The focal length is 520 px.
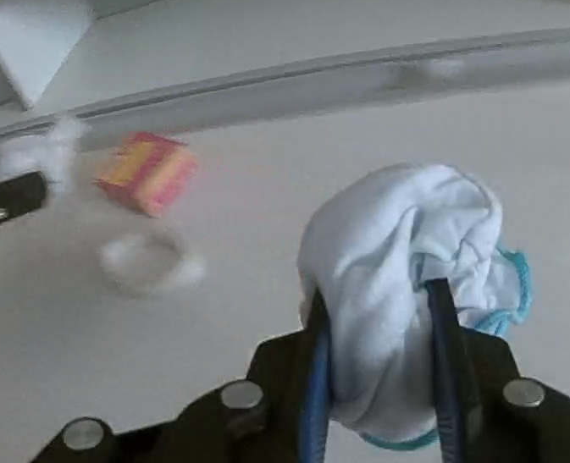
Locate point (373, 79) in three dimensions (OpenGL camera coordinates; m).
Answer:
(0.051, 0.091, -0.296)

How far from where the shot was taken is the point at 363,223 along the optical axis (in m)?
0.12

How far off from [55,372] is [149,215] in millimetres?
99

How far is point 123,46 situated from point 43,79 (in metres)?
0.08

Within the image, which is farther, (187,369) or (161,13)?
(161,13)

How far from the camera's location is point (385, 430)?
0.11 metres

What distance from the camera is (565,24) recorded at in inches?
10.88

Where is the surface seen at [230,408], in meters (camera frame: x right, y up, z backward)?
(-0.010, -0.030, -0.085)

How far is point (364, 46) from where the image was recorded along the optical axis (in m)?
0.32

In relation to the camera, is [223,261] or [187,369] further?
[223,261]

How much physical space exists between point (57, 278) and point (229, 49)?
0.20 m

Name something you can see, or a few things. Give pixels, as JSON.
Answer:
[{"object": "wad", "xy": [46, 151]}, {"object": "white ring-shaped scrap", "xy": [147, 265]}]

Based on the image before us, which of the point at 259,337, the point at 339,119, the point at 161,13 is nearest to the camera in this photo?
the point at 259,337

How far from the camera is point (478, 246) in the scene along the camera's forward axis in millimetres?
120

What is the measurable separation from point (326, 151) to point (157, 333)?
127 millimetres

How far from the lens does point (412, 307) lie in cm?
10.7

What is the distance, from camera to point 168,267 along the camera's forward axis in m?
0.26

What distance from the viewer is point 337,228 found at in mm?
119
